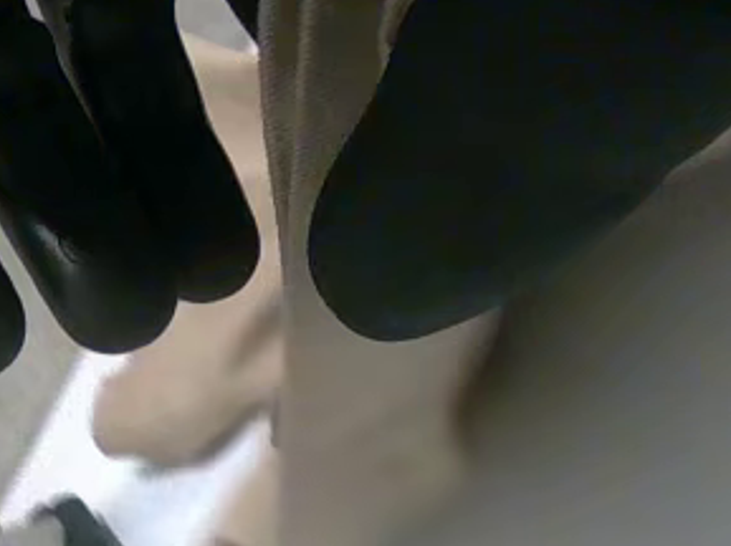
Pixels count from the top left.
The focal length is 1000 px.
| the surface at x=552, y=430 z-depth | 0.24 m |
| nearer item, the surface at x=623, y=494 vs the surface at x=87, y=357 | the surface at x=623, y=494 |
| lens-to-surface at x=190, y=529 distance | 0.36 m |
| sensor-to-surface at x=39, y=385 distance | 0.64 m |
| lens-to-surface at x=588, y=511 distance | 0.22 m |
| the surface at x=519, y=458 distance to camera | 0.24 m |
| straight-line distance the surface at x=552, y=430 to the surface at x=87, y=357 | 0.46 m |
